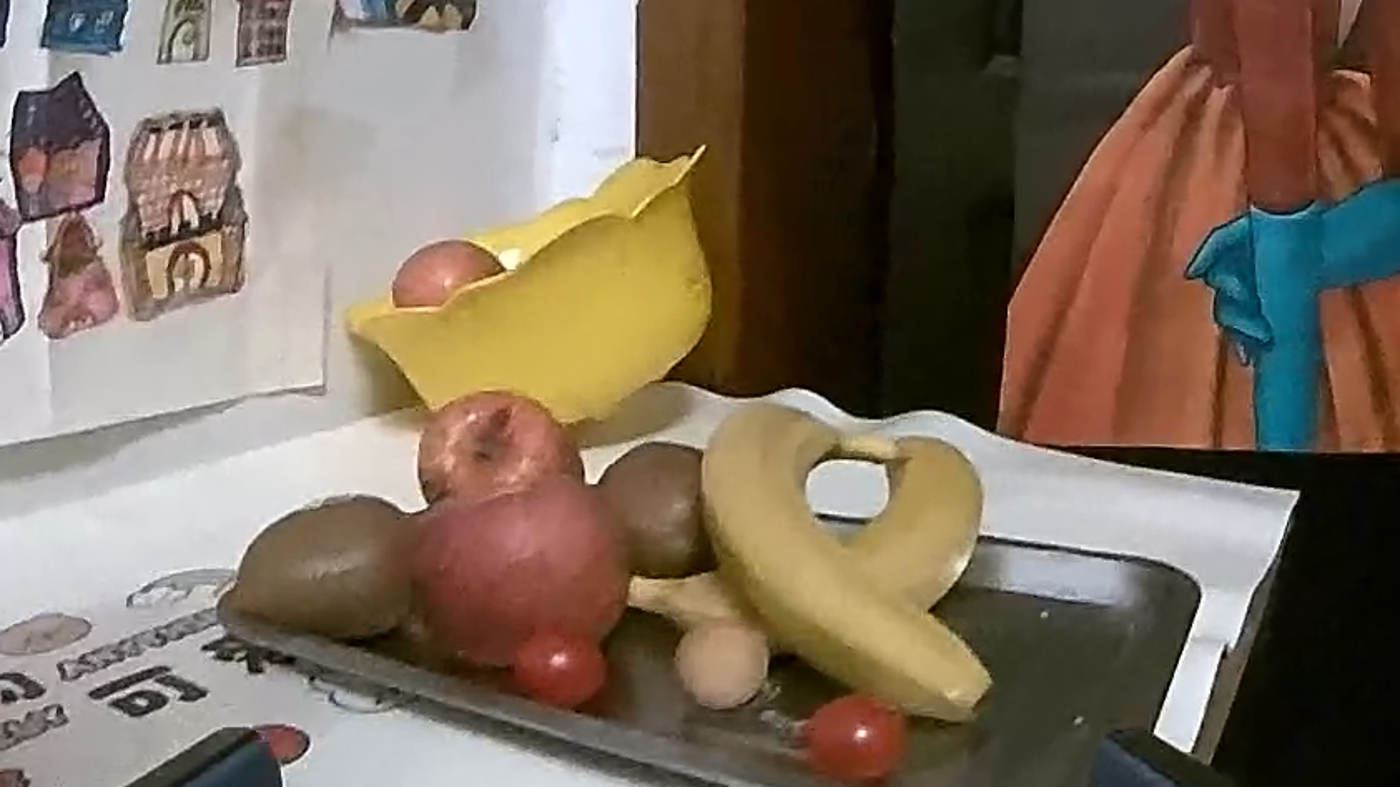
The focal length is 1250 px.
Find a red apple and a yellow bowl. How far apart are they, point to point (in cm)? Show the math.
Red apple: pixel (488, 445), depth ≈ 47.6 cm
Yellow bowl: pixel (599, 303), depth ≈ 60.3 cm
Gap across the image ≈ 7.7 cm
Depth gap = 60.3 - 47.6 = 12.7 cm
Straight-line distance = √(gap across the image² + depth gap²) = √(7.7² + 12.7²) = 14.9 cm
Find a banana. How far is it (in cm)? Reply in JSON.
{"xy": [793, 573], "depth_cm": 36.1}
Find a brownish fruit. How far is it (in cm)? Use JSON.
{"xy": [654, 483], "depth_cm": 44.7}
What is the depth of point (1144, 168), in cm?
95.9
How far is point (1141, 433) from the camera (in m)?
1.019
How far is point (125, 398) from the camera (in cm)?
57.0
